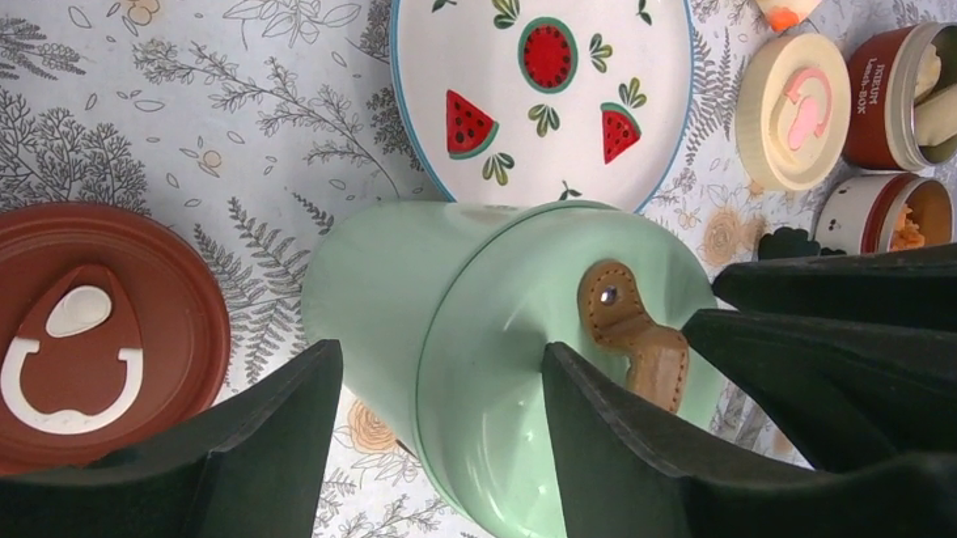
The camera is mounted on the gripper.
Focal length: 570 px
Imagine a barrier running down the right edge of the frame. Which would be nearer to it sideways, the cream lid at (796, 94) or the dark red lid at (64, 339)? the cream lid
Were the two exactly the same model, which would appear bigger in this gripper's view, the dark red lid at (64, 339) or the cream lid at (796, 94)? the dark red lid
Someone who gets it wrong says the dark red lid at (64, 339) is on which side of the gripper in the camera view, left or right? right
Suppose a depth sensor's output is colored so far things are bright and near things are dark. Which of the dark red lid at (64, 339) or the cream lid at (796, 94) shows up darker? the dark red lid
